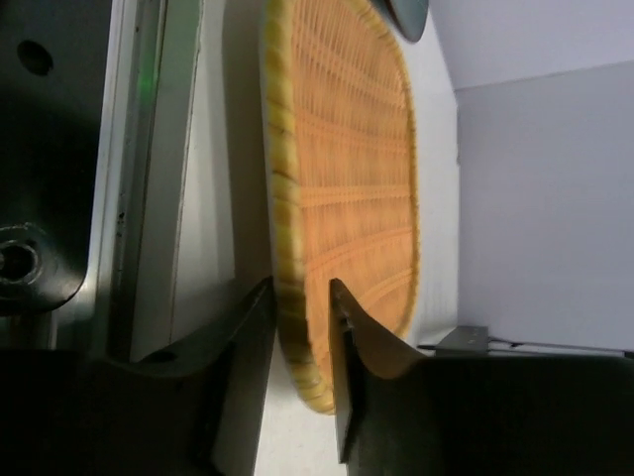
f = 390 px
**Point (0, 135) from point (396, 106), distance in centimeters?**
24.3

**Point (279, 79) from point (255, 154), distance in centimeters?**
3.6

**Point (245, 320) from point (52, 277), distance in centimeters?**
4.3

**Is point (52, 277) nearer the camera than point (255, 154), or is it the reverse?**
point (52, 277)

